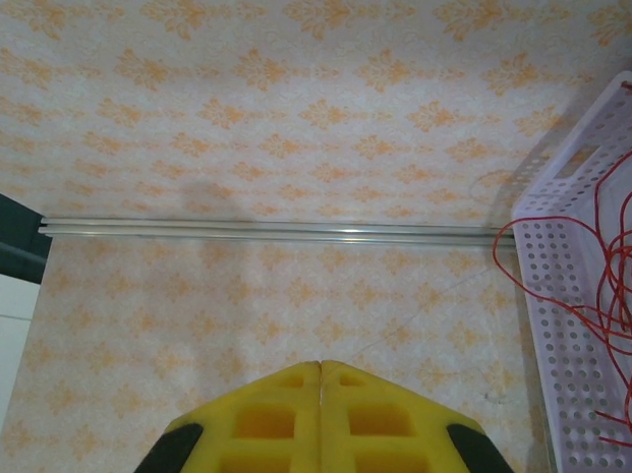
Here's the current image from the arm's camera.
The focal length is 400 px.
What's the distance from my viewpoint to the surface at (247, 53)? 37.4 centimeters
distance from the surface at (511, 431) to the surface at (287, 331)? 43.0 centimeters
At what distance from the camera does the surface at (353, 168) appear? 57.6 centimeters
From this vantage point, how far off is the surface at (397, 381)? 71.9 centimeters
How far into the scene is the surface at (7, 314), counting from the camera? 205.8 centimeters
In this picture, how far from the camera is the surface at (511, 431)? 68.1 centimeters
